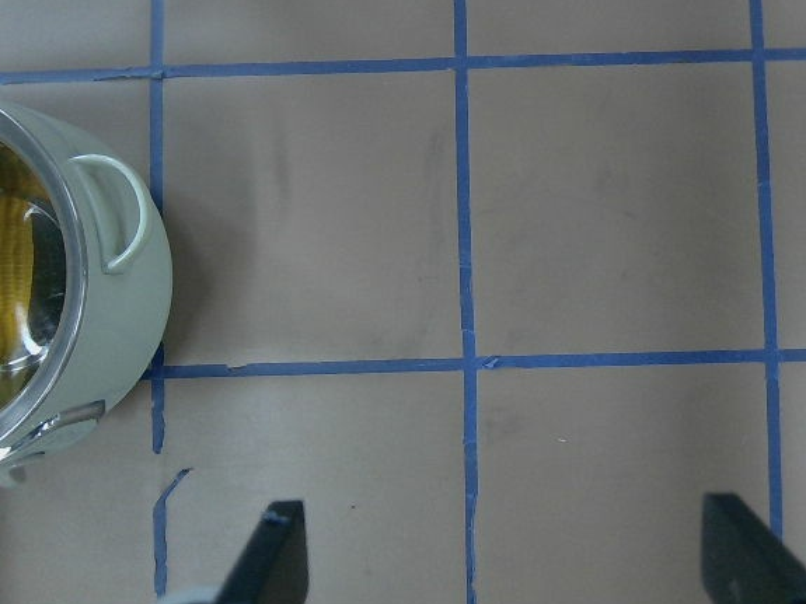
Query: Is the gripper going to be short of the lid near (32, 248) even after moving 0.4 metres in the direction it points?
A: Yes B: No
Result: B: No
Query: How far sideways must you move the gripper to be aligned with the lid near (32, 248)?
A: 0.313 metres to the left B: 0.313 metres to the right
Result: A: 0.313 metres to the left
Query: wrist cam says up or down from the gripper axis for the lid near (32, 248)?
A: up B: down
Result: A: up
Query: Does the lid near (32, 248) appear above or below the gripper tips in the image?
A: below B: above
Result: B: above
